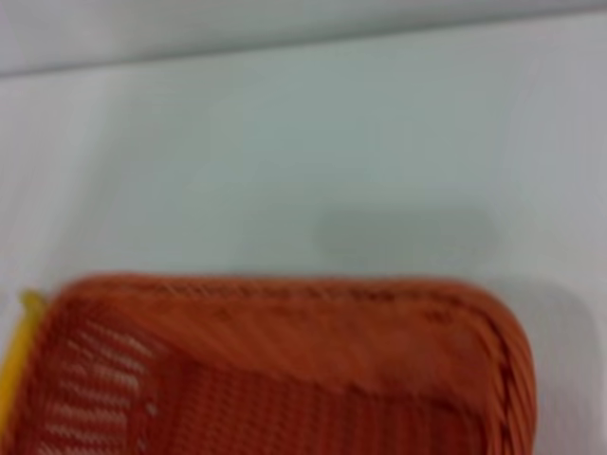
Operator: Estimate the distance from the camera to the spot at <159, 268>. Give it in mm. Leave out the unit.
Robot: 439
